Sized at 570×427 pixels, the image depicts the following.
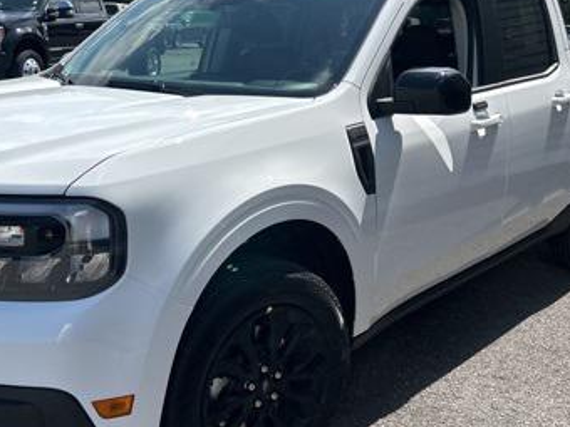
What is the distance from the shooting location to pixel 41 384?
2327 millimetres

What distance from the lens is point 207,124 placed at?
112 inches

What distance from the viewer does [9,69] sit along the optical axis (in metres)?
13.6

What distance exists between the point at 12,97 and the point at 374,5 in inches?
61.3

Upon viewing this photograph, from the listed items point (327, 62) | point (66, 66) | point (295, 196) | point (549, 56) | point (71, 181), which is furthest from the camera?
point (549, 56)

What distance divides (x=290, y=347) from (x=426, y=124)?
3.88 ft

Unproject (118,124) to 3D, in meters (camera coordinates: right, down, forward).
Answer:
(-0.56, -0.30, 2.86)

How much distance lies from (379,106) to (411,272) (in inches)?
28.7

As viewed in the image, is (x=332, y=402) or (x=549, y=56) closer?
(x=332, y=402)

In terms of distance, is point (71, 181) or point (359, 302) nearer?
point (71, 181)

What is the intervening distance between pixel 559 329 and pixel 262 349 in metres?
2.46

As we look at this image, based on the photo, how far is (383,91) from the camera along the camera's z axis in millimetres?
3475

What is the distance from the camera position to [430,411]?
3.81 m

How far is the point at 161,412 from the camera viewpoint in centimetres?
257

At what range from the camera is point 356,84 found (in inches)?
132

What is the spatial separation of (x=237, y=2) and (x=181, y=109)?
3.61 feet

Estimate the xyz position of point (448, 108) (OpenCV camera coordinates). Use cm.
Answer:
(61, -40, 332)

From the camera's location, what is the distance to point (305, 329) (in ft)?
10.0

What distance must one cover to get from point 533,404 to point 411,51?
1636mm

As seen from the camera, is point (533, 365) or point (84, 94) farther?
point (533, 365)

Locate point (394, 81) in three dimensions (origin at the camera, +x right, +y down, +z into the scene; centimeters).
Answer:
(44, -53, 352)

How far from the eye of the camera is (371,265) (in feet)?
11.1

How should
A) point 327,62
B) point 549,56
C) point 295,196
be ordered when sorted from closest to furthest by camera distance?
1. point 295,196
2. point 327,62
3. point 549,56
